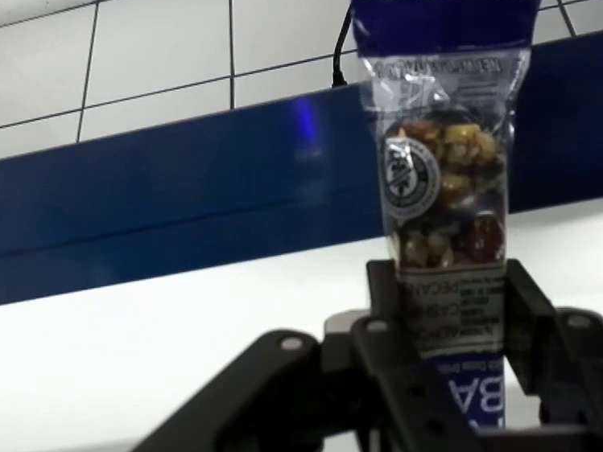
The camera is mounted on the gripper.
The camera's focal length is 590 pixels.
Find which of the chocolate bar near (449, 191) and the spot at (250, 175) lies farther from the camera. The spot at (250, 175).
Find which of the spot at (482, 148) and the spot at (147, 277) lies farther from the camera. The spot at (147, 277).
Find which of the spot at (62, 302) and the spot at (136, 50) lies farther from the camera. The spot at (136, 50).
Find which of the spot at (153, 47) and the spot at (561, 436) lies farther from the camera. The spot at (153, 47).
